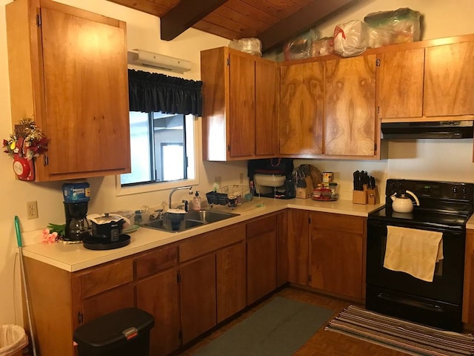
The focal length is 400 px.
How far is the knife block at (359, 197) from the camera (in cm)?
379.7
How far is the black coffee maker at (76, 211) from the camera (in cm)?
246.3
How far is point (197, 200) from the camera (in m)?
3.443
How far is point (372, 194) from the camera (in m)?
3.795
